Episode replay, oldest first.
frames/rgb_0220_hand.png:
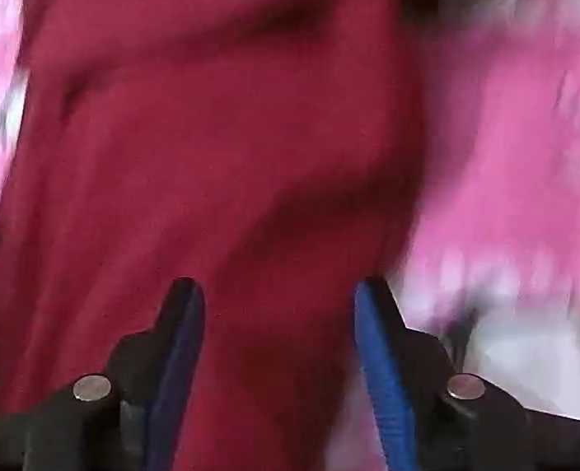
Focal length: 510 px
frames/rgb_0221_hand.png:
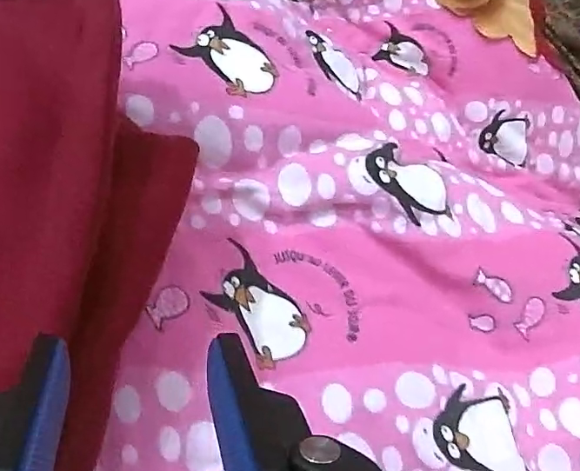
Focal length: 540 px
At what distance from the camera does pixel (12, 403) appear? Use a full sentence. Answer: Judging by eye, pixel (12, 403) is 0.083 meters from the camera.
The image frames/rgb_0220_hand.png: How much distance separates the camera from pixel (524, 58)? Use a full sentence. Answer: Measured from the camera, pixel (524, 58) is 0.131 meters away.
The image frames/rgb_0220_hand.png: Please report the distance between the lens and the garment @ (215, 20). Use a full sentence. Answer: The estimated depth of the garment @ (215, 20) from the camera is 0.174 meters.
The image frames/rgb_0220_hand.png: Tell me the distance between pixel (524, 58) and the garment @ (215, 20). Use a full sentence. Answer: The distance from pixel (524, 58) to the garment @ (215, 20) is 0.110 meters.
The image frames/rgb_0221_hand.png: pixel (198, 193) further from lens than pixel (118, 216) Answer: yes
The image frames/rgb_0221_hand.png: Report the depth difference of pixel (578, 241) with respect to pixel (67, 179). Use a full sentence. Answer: Taking pixel (67, 179) as the reference, pixel (578, 241) is farther away by 0.124 meters.
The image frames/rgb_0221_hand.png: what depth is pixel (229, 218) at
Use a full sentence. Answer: The depth at pixel (229, 218) is 0.249 meters.
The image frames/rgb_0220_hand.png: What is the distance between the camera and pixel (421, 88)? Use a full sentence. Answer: The range from the camera to pixel (421, 88) is 0.143 meters.
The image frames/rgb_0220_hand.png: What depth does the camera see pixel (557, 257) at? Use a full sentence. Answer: The distance between the camera and pixel (557, 257) comes out to 0.119 meters.
